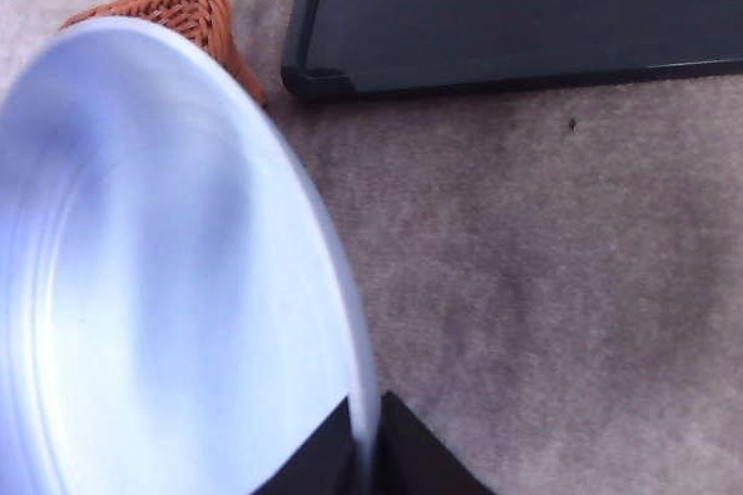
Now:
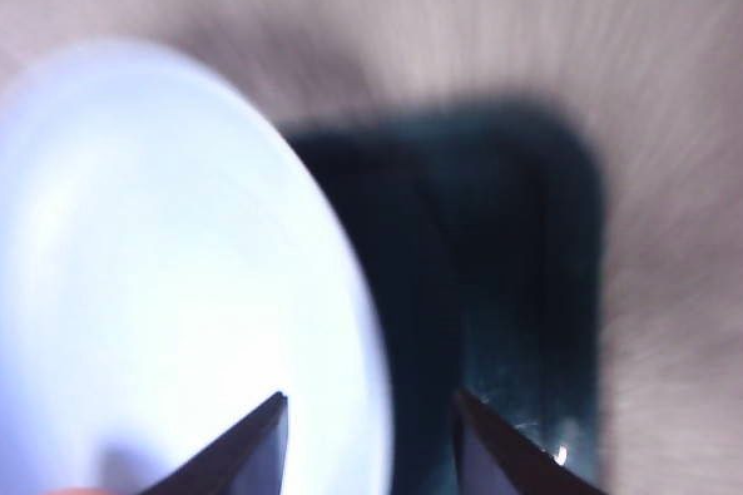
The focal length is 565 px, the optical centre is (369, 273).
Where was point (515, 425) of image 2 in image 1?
on the gripper
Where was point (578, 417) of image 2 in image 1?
out of view
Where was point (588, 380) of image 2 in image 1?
out of view
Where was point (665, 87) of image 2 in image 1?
out of view
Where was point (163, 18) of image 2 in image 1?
out of view
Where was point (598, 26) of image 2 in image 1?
out of view
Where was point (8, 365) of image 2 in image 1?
out of view
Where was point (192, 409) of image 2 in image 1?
out of view
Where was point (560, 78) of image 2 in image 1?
out of view
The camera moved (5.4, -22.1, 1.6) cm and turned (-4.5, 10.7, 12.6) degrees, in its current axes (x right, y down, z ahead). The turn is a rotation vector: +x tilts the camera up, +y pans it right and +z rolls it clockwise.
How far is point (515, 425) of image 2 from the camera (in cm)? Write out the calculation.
In image 1: it moves with the camera, so can't triangulate
Depth by eye ≈ 15.4 cm
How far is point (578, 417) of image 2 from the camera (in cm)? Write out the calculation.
In image 1: out of view, so can't triangulate
Depth by eye ≈ 14.9 cm
